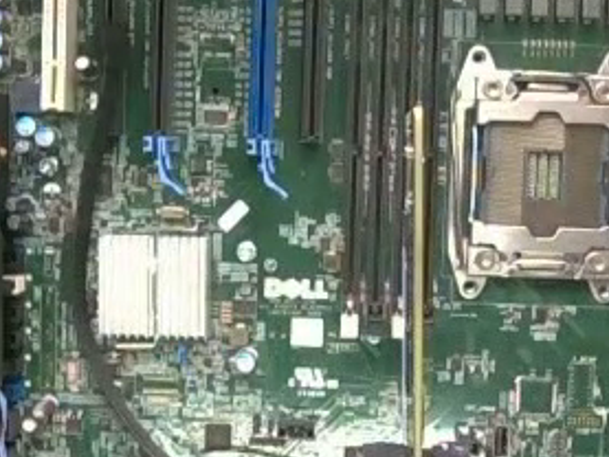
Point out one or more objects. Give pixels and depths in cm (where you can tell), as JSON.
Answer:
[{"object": "processor socket", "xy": [539, 170], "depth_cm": 35.2}, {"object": "ram", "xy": [421, 308]}]

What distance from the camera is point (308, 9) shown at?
1.156 feet

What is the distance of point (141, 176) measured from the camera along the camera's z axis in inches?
14.35

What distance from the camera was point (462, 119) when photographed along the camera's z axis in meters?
0.353

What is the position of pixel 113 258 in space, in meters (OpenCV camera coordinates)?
(-0.078, 0.012, 0.362)

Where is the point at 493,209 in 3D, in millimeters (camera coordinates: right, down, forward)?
(78, -8, 354)

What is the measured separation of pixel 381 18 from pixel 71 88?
129 millimetres

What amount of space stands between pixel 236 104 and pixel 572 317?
0.546 ft

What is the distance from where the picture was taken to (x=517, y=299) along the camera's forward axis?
0.359 m

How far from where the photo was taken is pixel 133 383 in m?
0.371

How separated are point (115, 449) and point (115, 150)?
4.98 inches

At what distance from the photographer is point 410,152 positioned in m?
0.352

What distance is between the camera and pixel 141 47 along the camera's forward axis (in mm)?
360

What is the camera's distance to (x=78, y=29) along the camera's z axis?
1.181 ft

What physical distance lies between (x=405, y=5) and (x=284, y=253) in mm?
114
